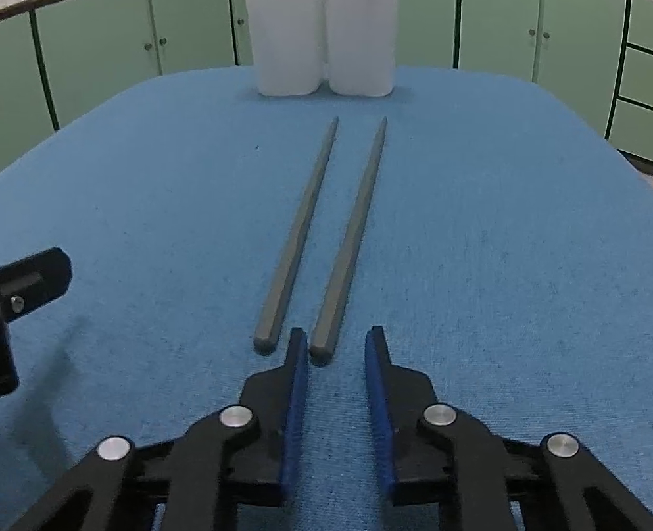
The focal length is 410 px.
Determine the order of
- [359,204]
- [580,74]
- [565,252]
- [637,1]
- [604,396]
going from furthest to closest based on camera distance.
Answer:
1. [580,74]
2. [637,1]
3. [359,204]
4. [565,252]
5. [604,396]

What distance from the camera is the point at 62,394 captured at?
4.81 inches

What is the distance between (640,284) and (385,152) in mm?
183

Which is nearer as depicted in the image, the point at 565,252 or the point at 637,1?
the point at 565,252

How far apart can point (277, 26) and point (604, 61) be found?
1.57m

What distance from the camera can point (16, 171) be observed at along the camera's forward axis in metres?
0.30

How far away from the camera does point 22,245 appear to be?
0.20m

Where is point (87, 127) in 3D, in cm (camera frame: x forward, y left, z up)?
(38.1, 27.3, 15.1)

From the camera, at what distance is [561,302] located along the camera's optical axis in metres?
0.15

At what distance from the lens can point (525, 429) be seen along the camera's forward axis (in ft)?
0.35

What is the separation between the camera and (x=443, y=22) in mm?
1527

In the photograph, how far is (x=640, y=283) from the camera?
15.1cm

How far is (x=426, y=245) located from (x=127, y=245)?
0.15 meters

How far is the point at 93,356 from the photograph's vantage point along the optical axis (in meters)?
0.14

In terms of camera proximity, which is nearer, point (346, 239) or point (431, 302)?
point (431, 302)

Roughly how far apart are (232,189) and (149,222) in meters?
0.05

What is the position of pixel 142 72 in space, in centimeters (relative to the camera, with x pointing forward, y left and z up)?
(137.4, 75.3, 76.6)

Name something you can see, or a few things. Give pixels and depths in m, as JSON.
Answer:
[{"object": "white two-cup utensil holder", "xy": [323, 30], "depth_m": 0.346}]
